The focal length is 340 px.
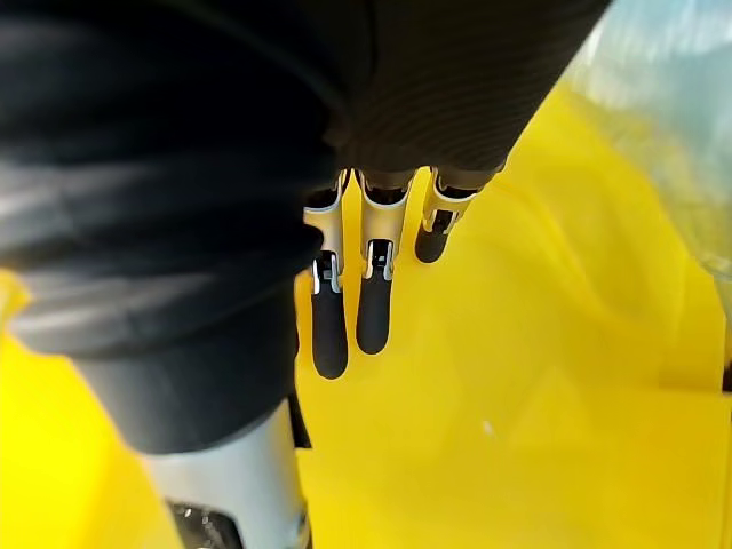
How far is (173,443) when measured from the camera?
55mm

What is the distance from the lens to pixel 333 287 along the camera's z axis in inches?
5.19

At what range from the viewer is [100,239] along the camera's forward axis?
0.04 m

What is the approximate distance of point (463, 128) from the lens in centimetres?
7.5

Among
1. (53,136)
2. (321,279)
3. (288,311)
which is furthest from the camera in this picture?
(321,279)

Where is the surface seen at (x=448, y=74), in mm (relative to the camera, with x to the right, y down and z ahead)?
(16, -37, 60)

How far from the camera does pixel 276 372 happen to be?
0.198ft

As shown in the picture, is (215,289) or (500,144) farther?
(500,144)

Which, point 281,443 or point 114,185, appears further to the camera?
point 281,443

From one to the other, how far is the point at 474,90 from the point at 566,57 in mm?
17

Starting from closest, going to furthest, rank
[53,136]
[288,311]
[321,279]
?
1. [53,136]
2. [288,311]
3. [321,279]

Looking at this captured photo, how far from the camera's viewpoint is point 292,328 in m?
0.06

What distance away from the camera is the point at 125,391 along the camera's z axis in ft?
0.17

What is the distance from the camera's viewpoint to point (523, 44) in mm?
56

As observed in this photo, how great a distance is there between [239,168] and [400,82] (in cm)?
3.4

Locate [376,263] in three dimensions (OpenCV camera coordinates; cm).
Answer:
(0.8, -1.0, 13.7)

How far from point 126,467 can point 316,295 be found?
95 millimetres

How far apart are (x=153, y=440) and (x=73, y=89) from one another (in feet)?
0.16

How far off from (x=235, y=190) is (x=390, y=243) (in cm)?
9.0

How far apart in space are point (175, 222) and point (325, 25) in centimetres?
3.3

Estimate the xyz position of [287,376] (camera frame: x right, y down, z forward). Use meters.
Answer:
(-0.013, 0.016, 0.064)

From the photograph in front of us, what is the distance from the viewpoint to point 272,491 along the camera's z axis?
2.49 inches

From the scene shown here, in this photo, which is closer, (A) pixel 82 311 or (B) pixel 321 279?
(A) pixel 82 311
